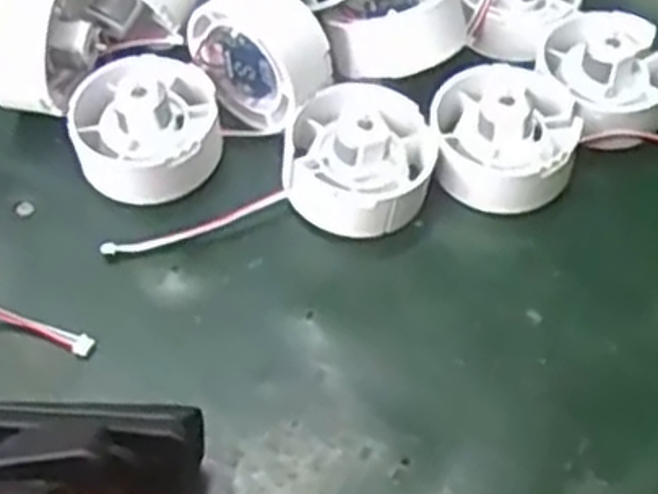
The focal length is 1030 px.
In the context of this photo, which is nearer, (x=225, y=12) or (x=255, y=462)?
(x=255, y=462)

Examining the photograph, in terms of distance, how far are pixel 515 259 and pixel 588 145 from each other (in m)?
0.06

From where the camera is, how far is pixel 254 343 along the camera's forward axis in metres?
0.34

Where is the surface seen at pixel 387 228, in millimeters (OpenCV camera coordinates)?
(21, -7, 369)

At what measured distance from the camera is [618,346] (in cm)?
34.9

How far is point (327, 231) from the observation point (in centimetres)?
37.4

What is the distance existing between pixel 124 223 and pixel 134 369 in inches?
2.33

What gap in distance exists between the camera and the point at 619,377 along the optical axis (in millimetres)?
341

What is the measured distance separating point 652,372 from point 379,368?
0.09 m

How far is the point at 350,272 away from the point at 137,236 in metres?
0.08

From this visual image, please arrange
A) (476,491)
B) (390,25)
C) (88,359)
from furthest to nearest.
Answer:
(390,25) > (88,359) > (476,491)

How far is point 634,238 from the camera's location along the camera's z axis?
376 mm

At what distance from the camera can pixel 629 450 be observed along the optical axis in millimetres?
324

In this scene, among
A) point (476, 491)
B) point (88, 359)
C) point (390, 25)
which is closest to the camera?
point (476, 491)

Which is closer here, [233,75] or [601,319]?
[601,319]

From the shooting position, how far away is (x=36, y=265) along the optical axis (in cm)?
37.2

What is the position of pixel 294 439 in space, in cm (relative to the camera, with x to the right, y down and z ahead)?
(-1.1, 5.9, 32.5)

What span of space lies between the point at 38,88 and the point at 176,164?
6.3 centimetres

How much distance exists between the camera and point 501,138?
0.37 metres

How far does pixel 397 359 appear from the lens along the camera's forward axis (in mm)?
343

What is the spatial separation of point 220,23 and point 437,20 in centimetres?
8.3

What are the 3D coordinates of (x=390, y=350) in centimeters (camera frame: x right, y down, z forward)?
(2.1, 3.4, 34.6)

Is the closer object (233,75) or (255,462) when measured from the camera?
(255,462)
